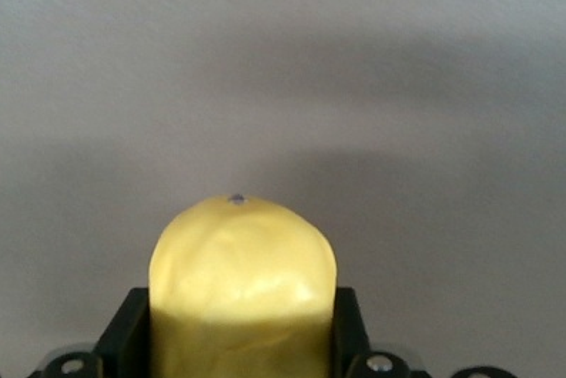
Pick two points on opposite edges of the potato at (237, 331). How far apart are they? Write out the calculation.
True size ~ 4.5 cm
Edge pixels: (150, 330), (330, 334)
Size in the image = sqrt((330 - 150)**2 + (334 - 330)**2) = 180 px
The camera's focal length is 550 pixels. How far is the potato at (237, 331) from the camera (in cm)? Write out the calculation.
Depth = focal length * true size / size in the image = 550 * 4.5 / 180 = 13.8 cm
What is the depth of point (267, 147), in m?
0.248
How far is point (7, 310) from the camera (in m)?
0.251
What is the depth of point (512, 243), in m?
0.269
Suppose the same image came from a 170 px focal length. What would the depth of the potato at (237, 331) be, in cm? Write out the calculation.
Depth = focal length * true size / size in the image = 170 * 4.5 / 180 = 4.2 cm
